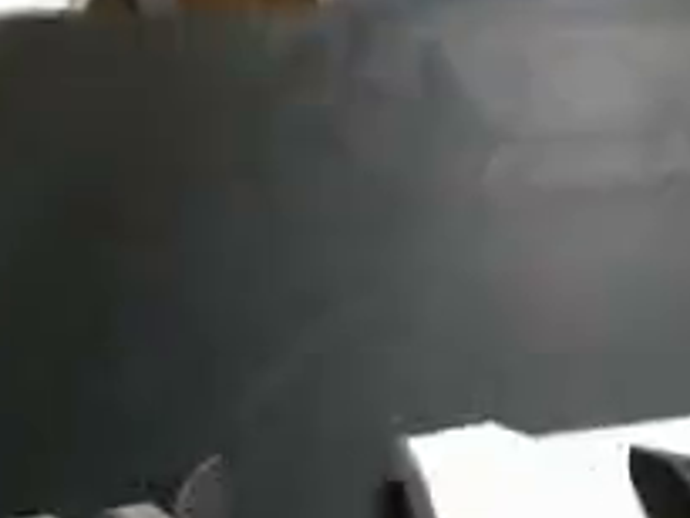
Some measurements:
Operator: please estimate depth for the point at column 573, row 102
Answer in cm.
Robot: about 44.9 cm
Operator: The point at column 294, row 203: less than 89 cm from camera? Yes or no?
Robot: yes
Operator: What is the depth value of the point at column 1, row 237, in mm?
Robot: about 393 mm
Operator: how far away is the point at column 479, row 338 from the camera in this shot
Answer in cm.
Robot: about 33.4 cm
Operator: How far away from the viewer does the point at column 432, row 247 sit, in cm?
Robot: about 37.5 cm
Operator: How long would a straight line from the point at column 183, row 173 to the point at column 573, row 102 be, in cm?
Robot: about 16.0 cm
